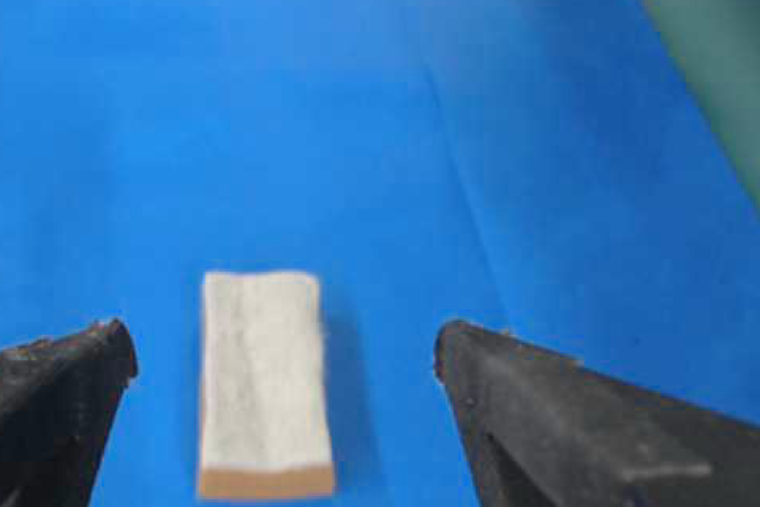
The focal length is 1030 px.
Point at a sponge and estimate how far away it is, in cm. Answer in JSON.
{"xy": [263, 384], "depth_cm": 44.9}
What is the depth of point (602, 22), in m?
0.668
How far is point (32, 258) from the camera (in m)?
0.518
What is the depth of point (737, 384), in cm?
49.1
